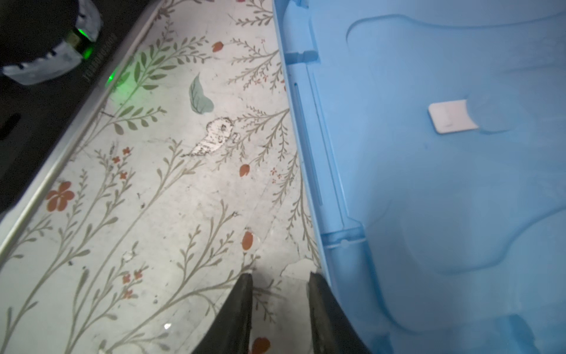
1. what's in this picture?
A light blue plastic tray or lid with a small white piece on it, on a pale surface printed with leafy sprigs, with dark gripper tips at the bottom edge.
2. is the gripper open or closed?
It's open, there's a gap between the two dark tips.
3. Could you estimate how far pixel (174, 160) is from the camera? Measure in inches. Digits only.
4.5
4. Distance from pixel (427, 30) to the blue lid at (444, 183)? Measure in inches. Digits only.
4.1
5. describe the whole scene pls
A light blue plastic tray or lid takes up the right side, with a small whitish rectangular piece on it. To its left is a pale surface printed with leafy stems and small reddish-brown flowers and leaves. A black object with a grey round part and a green light is in the top left, and two dark gripper tips poke in at the bottom.
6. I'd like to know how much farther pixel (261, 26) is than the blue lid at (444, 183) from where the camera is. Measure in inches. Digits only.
1.2
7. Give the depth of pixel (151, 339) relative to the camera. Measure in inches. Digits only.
3.6
